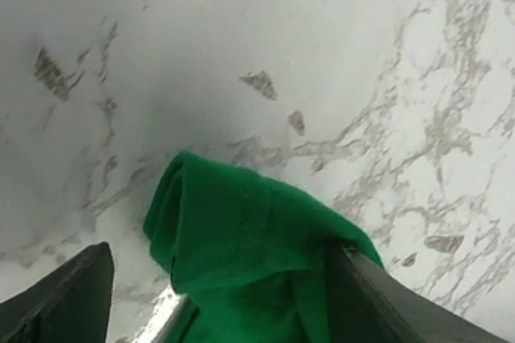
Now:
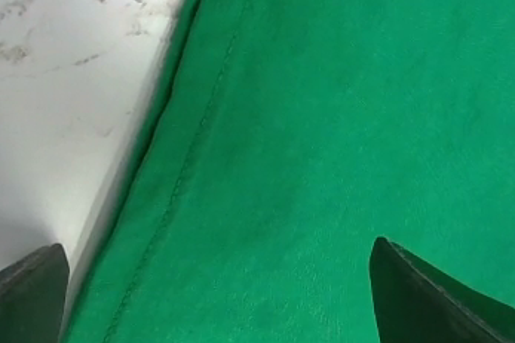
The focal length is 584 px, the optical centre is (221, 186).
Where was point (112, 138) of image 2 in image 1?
out of view
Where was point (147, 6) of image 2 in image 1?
hidden
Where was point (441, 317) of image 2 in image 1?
on the gripper
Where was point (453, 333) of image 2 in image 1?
on the gripper
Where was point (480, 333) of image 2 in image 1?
on the gripper
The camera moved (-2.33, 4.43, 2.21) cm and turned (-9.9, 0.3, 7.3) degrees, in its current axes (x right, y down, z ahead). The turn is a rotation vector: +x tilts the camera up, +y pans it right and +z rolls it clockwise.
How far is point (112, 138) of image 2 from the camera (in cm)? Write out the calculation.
Match in image 1: out of view, so can't triangulate
Depth by eye ≈ 14.9 cm
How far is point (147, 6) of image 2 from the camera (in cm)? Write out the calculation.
Match in image 1: hidden, so can't triangulate
Depth by eye ≈ 14.1 cm
